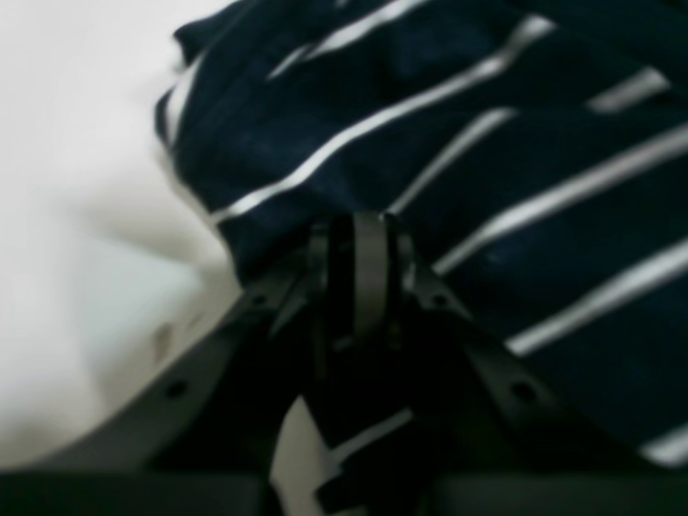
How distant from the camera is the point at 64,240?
0.443 feet

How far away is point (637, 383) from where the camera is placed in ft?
0.31

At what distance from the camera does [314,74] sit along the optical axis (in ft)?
0.45

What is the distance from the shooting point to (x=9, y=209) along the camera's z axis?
0.462 ft

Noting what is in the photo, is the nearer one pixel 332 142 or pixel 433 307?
pixel 433 307

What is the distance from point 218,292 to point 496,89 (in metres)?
0.11

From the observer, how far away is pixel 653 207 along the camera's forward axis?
105mm

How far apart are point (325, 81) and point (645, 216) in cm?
10.8

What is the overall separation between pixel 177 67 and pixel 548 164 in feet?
0.46

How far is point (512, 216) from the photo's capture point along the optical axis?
110 mm

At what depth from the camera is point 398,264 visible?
9.4 cm

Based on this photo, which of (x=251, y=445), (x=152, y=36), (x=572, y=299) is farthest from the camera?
(x=152, y=36)

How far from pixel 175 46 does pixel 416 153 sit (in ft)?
0.36

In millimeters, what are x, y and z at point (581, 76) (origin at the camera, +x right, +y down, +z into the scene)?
(79, -60, 126)

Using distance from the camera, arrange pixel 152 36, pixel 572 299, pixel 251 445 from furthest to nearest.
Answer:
pixel 152 36
pixel 572 299
pixel 251 445

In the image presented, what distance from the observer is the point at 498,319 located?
10.6 centimetres

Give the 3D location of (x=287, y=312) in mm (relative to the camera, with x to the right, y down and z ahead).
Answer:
(-12, 12, 84)

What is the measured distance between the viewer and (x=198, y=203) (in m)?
0.13

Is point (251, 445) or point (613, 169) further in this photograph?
point (613, 169)

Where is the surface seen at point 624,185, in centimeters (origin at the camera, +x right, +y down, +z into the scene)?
(8.0, -2.1, 10.8)

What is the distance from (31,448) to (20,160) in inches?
3.98
